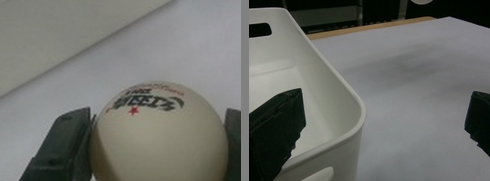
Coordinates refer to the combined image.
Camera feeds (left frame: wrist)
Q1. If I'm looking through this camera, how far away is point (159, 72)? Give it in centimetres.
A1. ~28.9 cm

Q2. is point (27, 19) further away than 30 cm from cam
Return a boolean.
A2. False

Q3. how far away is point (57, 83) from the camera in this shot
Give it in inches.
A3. ~11.2 in

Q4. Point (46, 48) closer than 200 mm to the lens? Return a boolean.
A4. False

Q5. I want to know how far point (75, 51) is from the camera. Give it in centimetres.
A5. ~28.5 cm

